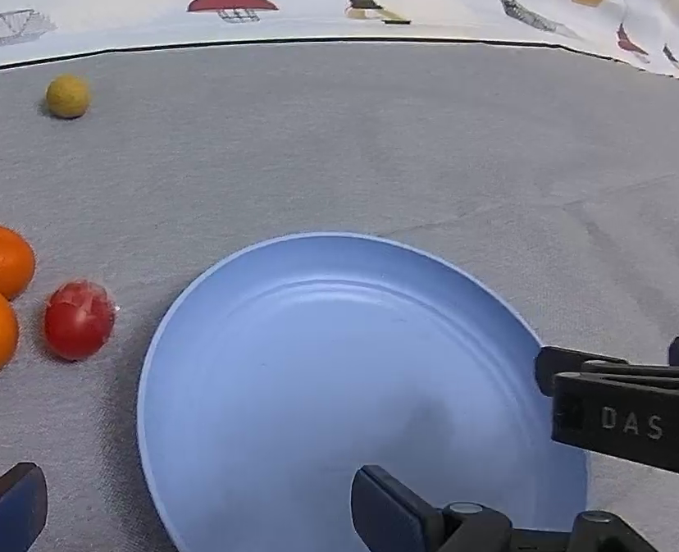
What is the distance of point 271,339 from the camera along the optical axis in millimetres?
270

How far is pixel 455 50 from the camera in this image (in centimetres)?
54.5

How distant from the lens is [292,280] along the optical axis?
0.948 feet

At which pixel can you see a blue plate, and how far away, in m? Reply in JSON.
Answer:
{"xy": [303, 353], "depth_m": 0.271}

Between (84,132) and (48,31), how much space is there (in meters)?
0.132

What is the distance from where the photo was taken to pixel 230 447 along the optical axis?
231mm

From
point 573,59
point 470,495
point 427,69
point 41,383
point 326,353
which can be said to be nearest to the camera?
point 41,383

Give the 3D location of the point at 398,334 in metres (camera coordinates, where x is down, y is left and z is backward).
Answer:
(0.028, -0.029, -0.295)

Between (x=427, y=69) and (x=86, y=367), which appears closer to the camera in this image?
(x=86, y=367)

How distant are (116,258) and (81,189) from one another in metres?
0.054

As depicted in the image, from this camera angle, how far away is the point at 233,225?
1.043 ft

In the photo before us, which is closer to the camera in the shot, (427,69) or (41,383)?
(41,383)

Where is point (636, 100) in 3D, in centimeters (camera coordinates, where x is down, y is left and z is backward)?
(-20.6, -35.8, -63.6)

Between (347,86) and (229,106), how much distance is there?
0.332 ft

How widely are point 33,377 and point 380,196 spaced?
0.226m

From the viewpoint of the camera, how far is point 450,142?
434 mm

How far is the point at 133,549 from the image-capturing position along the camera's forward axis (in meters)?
0.194

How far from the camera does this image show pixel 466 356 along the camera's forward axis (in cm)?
29.9
